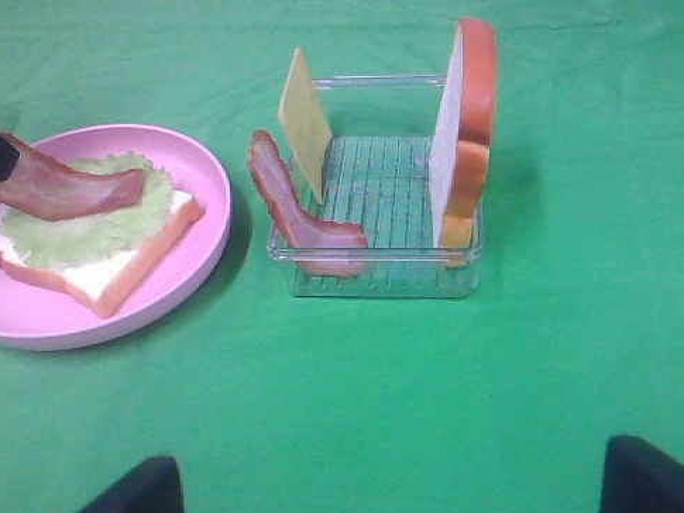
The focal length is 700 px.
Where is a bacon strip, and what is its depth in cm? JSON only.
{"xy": [43, 186], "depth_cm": 48.4}
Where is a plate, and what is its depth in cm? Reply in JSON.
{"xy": [10, 313], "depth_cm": 46.4}
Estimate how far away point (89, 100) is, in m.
0.628
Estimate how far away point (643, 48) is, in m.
0.629
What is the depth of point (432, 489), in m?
0.373
